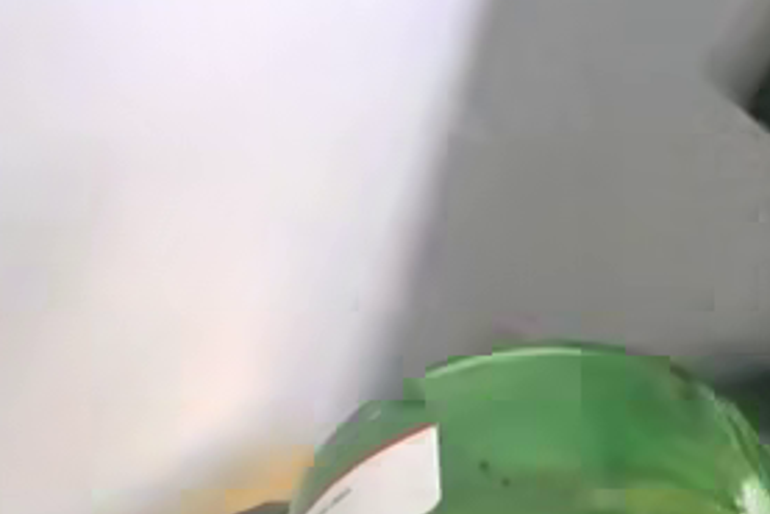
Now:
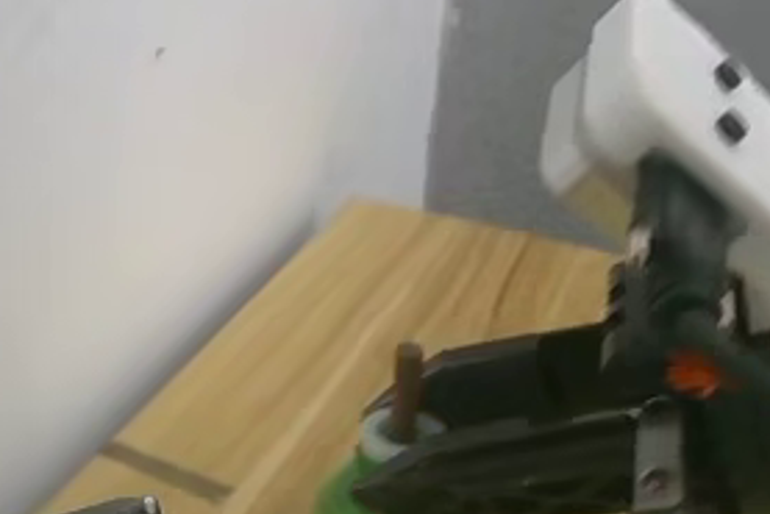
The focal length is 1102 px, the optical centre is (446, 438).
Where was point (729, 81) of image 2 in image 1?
moved
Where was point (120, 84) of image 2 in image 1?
[94, 322]
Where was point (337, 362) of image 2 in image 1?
out of view
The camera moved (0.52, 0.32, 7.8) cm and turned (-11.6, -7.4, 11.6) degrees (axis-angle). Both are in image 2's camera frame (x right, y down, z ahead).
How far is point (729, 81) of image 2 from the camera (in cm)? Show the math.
Match in image 1: it moved, so can't triangulate
Depth by eye ≈ 19.4 cm
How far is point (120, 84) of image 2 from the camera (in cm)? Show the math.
Match in image 1: (94, 322)
Lens distortion: small
Corrected for the turn = (94, 322) rotated by (11.6, 7.4, -11.6) degrees = (197, 158)
Parallax in x = 197 - 120 = 77 px
Pixels from centre = 197 - 446 = -249 px
Depth = (focal length · move right - pixels from centre · move ahead) / parallax = (1102 · 0.52 - (-249) · 7.8) / 77 = (573.04 - (-1942.2)) / 77 = 2515.24 / 77 = 32.7 cm
